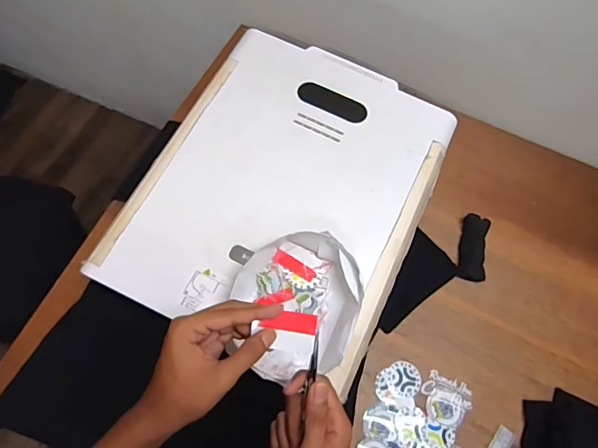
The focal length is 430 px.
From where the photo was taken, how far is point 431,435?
2.283ft

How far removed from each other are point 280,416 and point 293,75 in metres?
0.540

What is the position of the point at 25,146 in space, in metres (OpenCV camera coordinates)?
(-1.104, -0.312, 1.729)

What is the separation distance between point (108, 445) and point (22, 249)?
0.912m

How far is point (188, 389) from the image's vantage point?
0.365m

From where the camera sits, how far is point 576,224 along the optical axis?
2.799 ft

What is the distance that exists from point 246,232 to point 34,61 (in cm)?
181.3

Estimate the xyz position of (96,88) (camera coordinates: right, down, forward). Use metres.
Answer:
(-0.918, -0.617, 1.945)

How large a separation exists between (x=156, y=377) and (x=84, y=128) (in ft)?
5.559

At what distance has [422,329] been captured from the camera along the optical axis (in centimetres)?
77.6

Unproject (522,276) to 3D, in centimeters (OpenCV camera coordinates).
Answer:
(42.0, 9.9, 80.7)

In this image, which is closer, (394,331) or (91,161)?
(394,331)

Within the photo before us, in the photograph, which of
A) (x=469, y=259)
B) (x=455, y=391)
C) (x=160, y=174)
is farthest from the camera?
(x=469, y=259)

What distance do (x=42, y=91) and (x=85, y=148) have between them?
1.113 feet

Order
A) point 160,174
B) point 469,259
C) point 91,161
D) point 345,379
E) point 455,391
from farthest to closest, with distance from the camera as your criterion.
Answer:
point 91,161, point 469,259, point 455,391, point 160,174, point 345,379

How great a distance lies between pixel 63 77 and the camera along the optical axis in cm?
191.9

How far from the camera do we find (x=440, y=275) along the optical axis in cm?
79.9

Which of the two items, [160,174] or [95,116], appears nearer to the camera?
[160,174]

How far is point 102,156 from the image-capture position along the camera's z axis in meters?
1.827

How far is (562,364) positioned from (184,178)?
0.720 meters

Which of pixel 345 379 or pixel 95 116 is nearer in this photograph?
pixel 345 379

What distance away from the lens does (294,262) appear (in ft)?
1.987

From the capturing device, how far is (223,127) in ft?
2.261
